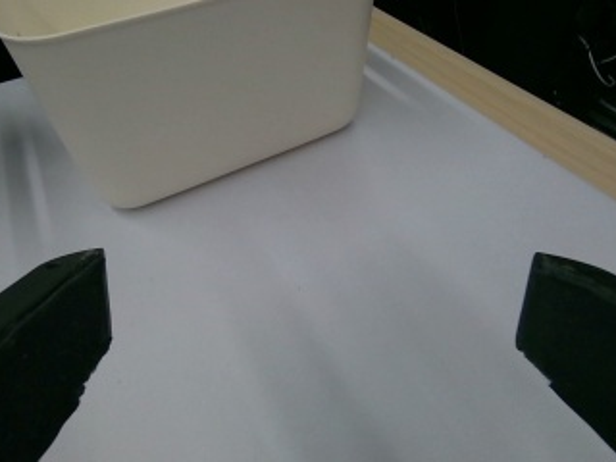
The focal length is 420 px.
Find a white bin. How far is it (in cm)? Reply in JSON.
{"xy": [185, 87], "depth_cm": 27.4}
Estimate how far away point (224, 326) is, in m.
0.266
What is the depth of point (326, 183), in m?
0.343
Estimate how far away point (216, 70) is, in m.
0.275
